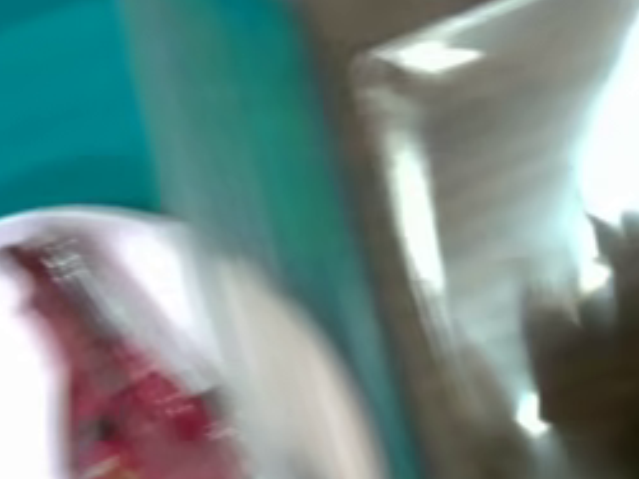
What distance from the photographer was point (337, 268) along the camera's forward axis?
0.767 feet

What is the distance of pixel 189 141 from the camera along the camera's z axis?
0.815 ft

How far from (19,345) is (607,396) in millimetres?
176

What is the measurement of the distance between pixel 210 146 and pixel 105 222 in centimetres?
3.5

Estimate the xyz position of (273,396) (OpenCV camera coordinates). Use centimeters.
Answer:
(-1.2, 4.4, 23.5)

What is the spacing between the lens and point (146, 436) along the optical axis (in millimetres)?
242

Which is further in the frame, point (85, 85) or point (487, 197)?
point (85, 85)

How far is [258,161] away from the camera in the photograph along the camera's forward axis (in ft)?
0.793

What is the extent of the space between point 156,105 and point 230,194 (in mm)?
39

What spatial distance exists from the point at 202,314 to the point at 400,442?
66 millimetres

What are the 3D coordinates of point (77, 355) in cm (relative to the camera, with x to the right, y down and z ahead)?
(-6.6, 3.3, 24.8)

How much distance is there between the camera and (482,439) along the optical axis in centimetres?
22.7

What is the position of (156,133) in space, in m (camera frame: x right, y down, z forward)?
(-0.046, -0.031, 0.260)

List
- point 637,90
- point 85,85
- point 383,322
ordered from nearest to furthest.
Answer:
point 637,90 → point 383,322 → point 85,85

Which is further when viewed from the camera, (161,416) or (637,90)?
(161,416)

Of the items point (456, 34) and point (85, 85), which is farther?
point (85, 85)

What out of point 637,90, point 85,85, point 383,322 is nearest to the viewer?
point 637,90

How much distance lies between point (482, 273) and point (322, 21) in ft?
0.267

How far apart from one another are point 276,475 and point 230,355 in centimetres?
3.9

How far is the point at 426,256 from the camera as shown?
23.4 cm

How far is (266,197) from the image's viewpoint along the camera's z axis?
240mm

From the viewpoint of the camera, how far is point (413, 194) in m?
0.235

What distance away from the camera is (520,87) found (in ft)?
0.736
